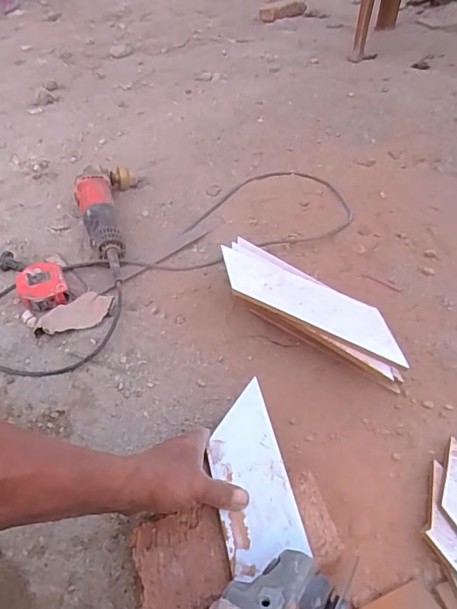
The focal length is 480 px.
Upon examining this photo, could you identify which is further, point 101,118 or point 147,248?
point 101,118

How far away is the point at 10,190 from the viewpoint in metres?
1.051

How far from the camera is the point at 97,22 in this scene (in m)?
2.224

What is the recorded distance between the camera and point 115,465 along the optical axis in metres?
0.398

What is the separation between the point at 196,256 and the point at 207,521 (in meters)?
0.486

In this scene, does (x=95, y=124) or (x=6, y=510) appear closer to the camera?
(x=6, y=510)

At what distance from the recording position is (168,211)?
37.18 inches

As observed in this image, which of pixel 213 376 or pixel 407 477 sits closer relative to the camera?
pixel 407 477

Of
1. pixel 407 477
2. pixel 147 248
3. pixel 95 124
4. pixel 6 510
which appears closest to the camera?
pixel 6 510

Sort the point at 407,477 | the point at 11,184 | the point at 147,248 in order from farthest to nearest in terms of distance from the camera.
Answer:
1. the point at 11,184
2. the point at 147,248
3. the point at 407,477

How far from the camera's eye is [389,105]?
115.9 cm

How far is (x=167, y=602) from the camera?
16.28 inches

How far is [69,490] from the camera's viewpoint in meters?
0.364

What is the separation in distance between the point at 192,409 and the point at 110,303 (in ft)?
0.754

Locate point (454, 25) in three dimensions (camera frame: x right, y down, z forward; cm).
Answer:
(75.3, -92.8, 158.4)

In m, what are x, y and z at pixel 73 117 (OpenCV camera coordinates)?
(-0.427, -0.515, 1.310)

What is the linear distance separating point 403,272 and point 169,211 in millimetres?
455

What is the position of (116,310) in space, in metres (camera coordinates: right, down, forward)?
(-0.174, 0.009, 0.737)

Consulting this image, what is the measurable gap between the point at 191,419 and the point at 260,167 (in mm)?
636

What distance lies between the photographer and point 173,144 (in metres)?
1.110

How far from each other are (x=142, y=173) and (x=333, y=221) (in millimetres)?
413

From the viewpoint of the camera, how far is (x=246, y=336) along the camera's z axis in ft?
2.269

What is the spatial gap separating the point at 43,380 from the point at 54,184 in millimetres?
548
